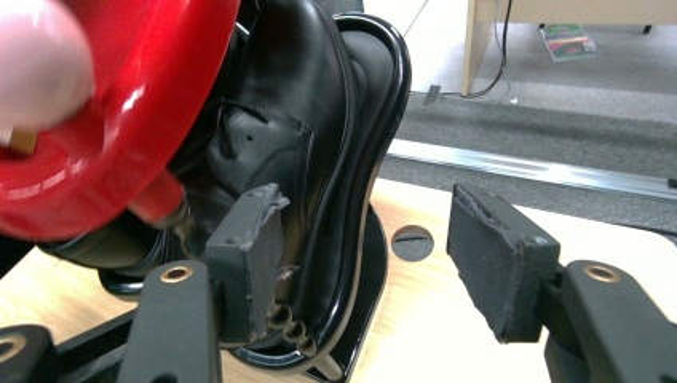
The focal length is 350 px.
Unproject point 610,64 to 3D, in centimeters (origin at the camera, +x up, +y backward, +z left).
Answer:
(55.3, -148.7, -118.5)

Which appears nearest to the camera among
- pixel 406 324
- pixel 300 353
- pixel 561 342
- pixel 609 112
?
pixel 561 342

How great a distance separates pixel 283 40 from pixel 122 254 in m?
0.21

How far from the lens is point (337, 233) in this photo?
0.879 ft

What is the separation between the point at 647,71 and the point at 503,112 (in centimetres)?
61.1

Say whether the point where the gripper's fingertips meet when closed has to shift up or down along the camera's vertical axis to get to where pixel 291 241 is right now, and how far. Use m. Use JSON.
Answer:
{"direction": "down", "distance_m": 0.024}

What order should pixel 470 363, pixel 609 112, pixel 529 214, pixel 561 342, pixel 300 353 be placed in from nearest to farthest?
pixel 561 342
pixel 300 353
pixel 470 363
pixel 529 214
pixel 609 112

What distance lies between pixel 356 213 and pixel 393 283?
0.15 meters

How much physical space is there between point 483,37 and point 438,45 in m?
0.35

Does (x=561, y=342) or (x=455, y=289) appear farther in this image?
(x=455, y=289)

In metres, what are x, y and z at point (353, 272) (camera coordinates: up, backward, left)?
(-0.060, -0.260, -0.013)

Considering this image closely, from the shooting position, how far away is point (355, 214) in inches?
10.54

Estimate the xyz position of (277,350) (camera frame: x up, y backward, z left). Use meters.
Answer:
(-0.117, -0.255, 0.044)

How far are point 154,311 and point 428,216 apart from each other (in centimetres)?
39.6

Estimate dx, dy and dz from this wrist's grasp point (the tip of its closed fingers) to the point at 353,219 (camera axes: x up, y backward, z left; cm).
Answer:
(-1.3, -15.5, -0.4)

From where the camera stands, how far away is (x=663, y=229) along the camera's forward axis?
100.8 cm

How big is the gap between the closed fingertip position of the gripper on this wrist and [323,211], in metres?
0.14

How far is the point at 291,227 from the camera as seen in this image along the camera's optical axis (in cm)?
22.8

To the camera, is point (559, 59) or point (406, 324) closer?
point (406, 324)

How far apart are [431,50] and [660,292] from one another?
68.65 inches

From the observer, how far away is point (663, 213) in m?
1.03

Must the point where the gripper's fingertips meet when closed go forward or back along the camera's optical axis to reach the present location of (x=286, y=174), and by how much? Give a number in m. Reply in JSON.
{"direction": "forward", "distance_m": 0.121}

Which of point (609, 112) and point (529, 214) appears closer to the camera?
point (529, 214)

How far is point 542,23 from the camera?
123.1 cm

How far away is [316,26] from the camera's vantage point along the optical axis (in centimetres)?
25.6

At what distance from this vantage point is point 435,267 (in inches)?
15.12

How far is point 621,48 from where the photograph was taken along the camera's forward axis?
153.5cm
